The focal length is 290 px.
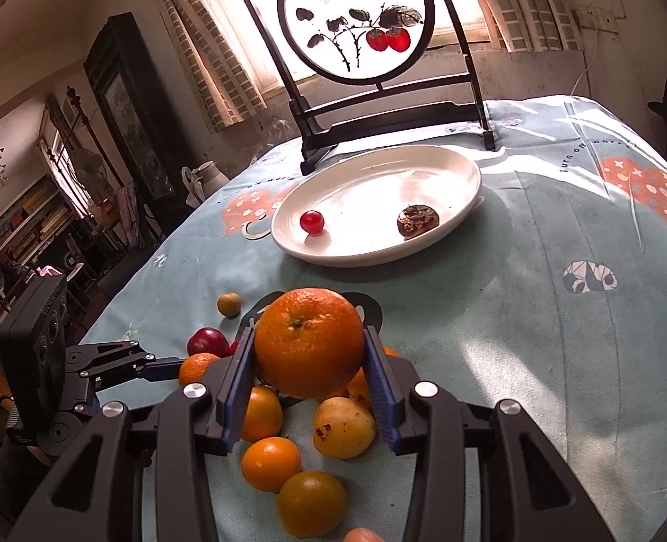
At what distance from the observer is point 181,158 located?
1.440 metres

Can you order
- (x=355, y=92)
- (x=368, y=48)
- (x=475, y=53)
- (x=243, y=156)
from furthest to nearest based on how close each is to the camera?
(x=243, y=156) → (x=355, y=92) → (x=475, y=53) → (x=368, y=48)

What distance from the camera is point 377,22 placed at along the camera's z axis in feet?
1.127

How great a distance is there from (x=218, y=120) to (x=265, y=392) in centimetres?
121.9

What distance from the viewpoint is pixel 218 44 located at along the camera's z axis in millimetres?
901

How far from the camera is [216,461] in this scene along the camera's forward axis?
171 mm

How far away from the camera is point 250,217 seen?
46.6 cm

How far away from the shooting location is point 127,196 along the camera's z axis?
5.312 feet

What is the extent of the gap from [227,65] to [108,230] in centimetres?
229.7

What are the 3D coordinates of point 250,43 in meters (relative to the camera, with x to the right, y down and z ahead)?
(-0.370, -1.076, 1.028)

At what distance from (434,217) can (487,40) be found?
0.944 meters

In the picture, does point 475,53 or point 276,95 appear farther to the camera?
point 276,95

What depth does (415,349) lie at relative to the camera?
0.638 feet

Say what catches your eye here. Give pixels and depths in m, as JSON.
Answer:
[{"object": "mandarin", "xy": [309, 342], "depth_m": 0.098}, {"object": "painted screen", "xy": [358, 23], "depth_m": 0.359}, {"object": "white plate", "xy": [369, 208], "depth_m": 0.348}]

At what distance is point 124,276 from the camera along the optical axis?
1572mm

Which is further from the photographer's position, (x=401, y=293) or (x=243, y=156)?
(x=243, y=156)

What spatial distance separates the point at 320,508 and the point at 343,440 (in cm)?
4.1

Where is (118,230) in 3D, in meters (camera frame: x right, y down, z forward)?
(-2.214, -0.402, 2.393)
